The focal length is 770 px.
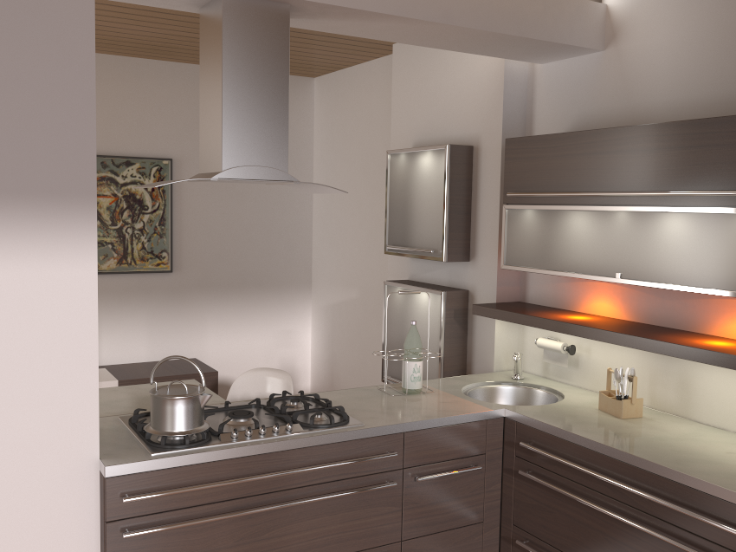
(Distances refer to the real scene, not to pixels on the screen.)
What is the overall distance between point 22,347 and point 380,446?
1.30 m

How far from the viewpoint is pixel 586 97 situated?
348 cm

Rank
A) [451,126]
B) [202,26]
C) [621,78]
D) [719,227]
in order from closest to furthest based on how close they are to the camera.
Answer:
[719,227] → [202,26] → [621,78] → [451,126]

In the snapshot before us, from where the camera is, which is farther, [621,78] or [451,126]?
[451,126]

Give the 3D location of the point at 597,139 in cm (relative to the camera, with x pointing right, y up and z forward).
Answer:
(90, 54, 302)

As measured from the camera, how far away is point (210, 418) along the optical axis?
9.53 feet

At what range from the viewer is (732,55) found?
9.33 ft

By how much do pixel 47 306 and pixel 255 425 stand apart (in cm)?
83

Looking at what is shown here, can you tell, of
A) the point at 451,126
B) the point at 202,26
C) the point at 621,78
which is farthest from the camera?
the point at 451,126

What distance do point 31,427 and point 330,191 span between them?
131 cm

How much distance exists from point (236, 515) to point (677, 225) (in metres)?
1.83

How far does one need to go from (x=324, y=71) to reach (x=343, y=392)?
300 cm

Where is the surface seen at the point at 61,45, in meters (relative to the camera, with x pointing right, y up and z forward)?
(-0.91, 0.68, 2.29)

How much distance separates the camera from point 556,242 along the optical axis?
3.24 m

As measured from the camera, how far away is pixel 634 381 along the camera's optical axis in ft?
9.95

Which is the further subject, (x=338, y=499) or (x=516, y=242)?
(x=516, y=242)

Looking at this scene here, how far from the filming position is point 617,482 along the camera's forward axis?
2.62 meters

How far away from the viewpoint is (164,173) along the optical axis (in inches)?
212

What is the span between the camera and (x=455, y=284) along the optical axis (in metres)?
4.14

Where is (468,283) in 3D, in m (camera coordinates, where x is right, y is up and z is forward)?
(0.53, -0.04, 4.04)

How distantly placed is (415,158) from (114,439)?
2.23 meters

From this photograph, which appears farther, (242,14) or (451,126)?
(451,126)

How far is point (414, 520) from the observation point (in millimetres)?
2990
